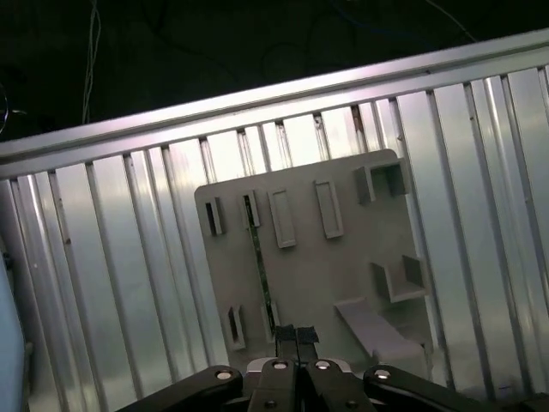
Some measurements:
Q: How far apart, point to point, are the ribbed aluminium table at (112, 284) and the grey fixture plate at (343, 275)? A rough figure will do.
A: A string stretched from the ribbed aluminium table at (112, 284) to the grey fixture plate at (343, 275) would measure 9 inches.
Q: how far apart the spot at pixel (77, 106) and the spot at pixel (171, 351)
A rough figure will do.
A: The spot at pixel (77, 106) and the spot at pixel (171, 351) sit about 44 inches from each other.
Q: is the ribbed aluminium table at (112, 284) further away than 8 inches from cam
True or false?
A: True.
Q: What's the 3D distance the spot at pixel (219, 32) to the spot at pixel (63, 37)? A rough figure will do.
A: The actual distance between the spot at pixel (219, 32) and the spot at pixel (63, 37) is close to 21 inches.
Q: Of the two, the grey fixture plate at (343, 275) and the spot at pixel (219, 32), which is closest to the camera?
A: Of the grey fixture plate at (343, 275) and the spot at pixel (219, 32), the lower depth value goes to the grey fixture plate at (343, 275).
Q: Tell me the distance from the camera to the spot at pixel (348, 144). A rough figure will do.
A: The estimated depth of the spot at pixel (348, 144) from the camera is 14 inches.
